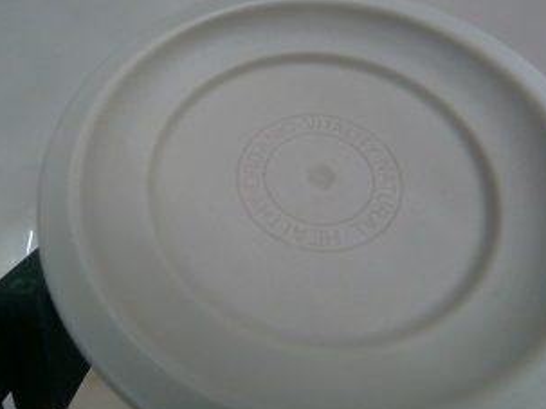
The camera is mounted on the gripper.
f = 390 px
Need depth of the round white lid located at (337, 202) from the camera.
7.9 cm
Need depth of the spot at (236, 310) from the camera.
6.6 cm
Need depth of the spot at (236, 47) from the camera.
9.0 cm
